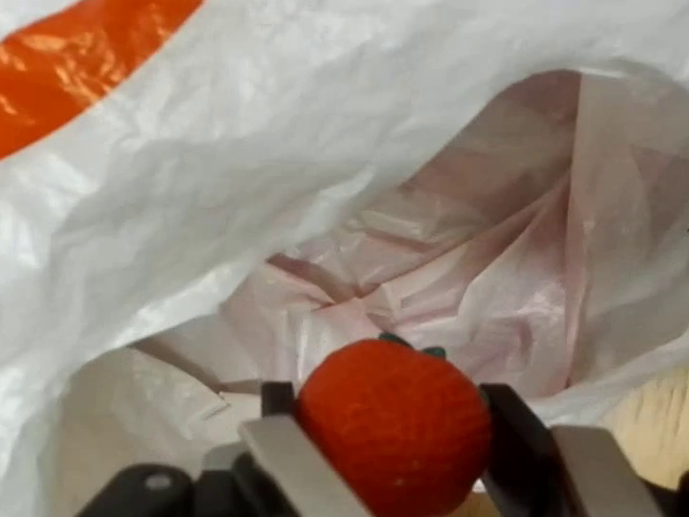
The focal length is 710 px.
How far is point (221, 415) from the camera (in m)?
0.304
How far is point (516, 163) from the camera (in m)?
0.271
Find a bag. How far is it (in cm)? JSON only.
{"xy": [469, 295], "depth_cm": 26.5}
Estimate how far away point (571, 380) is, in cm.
26.4
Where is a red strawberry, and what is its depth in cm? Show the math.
Pixel: (396, 440)
Endpoints: (340, 348), (465, 498)
Apparent size = √((465 - 340)² + (498 - 348)²) = 195 px
Actual size ≈ 4.0 cm
Depth = focal length · actual size / apparent size = 710 · 4.0 / 195 = 14.6 cm
